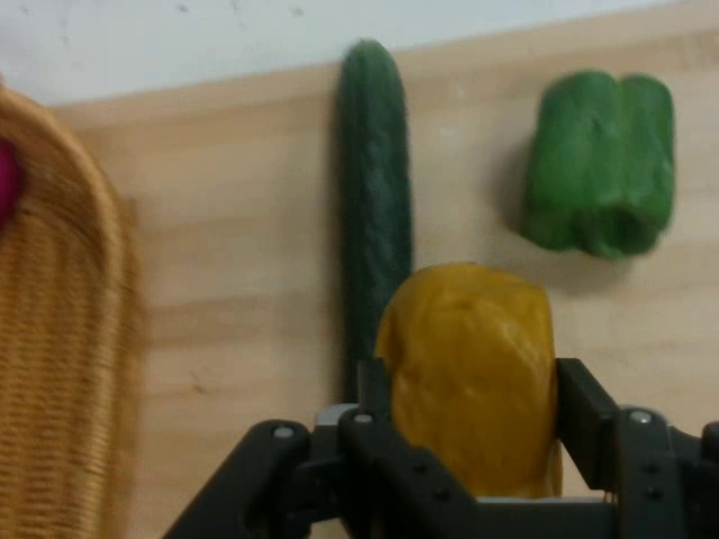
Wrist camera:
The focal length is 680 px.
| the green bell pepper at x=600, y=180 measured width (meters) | 0.060 |
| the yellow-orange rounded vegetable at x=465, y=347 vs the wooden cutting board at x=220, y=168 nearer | yellow-orange rounded vegetable |
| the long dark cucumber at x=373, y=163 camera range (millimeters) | 336 |
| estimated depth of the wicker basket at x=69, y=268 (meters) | 0.385 |
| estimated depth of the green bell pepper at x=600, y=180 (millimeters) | 291 |
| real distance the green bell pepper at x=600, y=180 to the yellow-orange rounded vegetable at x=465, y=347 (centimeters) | 15.7 |
